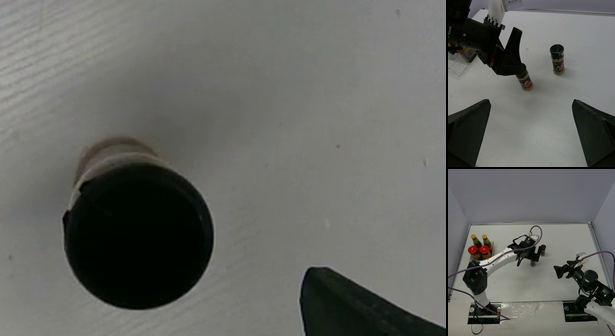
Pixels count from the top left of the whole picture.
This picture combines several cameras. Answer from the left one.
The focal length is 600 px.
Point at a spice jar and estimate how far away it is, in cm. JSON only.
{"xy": [139, 234], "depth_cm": 15.9}
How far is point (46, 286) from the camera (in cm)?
26.5
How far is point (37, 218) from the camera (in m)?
0.258
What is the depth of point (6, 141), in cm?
25.0
